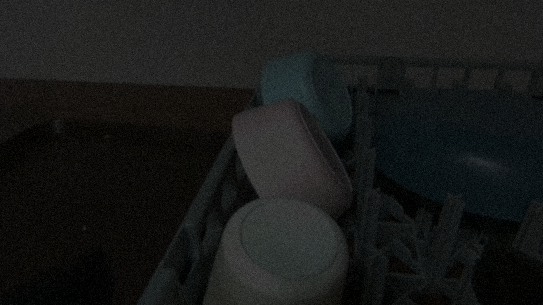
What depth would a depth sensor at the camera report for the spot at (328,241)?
I'd say 165mm.
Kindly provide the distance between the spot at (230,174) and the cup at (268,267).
About 136mm apart.
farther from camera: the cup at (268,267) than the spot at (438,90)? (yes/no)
No.
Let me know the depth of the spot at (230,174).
Close to 278mm.
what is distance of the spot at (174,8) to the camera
The depth is 585mm.
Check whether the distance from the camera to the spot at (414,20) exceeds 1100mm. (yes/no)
No.
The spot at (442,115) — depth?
300mm.
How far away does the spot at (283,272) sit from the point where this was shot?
It's about 147mm away.
